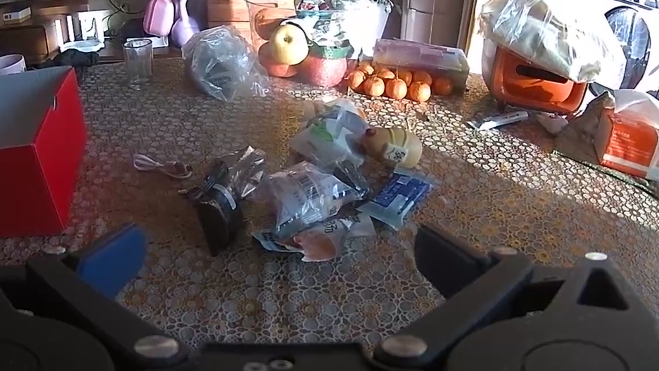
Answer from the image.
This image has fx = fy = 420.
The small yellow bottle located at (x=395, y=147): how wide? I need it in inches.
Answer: About 1.8 in.
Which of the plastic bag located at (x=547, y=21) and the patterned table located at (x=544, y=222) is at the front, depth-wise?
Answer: The patterned table.
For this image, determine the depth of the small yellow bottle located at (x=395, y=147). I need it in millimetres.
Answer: About 470 mm.
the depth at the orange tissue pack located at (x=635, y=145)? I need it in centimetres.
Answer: About 44.6 cm.
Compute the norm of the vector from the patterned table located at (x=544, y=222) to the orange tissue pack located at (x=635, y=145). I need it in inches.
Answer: About 9.0 in.
